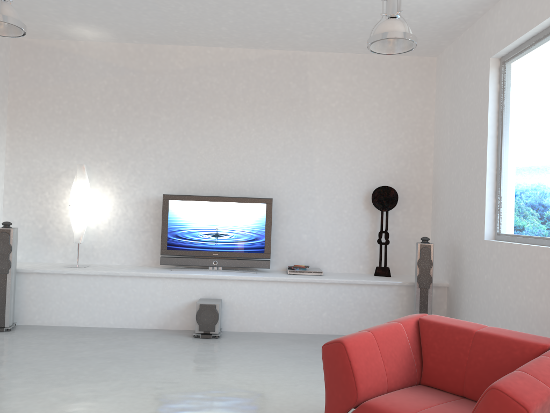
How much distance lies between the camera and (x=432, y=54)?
241 inches

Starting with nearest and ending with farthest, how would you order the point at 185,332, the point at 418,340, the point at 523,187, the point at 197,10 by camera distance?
the point at 418,340
the point at 523,187
the point at 197,10
the point at 185,332

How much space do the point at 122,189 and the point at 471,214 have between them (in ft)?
13.7

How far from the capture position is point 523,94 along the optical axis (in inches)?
170

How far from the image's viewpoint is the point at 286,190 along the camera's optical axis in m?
6.15

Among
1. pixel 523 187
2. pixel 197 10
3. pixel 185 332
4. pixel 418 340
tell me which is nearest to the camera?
pixel 418 340

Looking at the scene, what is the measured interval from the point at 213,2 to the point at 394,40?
6.64 feet

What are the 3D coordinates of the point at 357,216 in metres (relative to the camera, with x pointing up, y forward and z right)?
(-0.13, 6.17, 1.07)

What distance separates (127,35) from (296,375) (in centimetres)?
445

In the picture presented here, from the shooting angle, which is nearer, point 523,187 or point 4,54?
point 523,187

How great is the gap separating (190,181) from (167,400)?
320cm

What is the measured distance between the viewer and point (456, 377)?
9.15ft

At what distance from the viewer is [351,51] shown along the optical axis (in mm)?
6146

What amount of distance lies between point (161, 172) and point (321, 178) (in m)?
2.06

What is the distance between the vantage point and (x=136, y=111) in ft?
20.1

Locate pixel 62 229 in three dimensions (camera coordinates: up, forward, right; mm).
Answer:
(-298, 6074, -2716)

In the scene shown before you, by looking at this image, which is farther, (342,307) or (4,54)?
(4,54)

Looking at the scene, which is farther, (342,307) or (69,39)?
(69,39)

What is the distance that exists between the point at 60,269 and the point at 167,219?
132cm

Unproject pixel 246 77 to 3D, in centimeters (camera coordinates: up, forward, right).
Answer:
(166, 616, -36)

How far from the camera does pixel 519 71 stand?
4.40m

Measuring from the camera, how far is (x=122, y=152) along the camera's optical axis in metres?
6.11

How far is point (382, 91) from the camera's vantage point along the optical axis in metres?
6.21
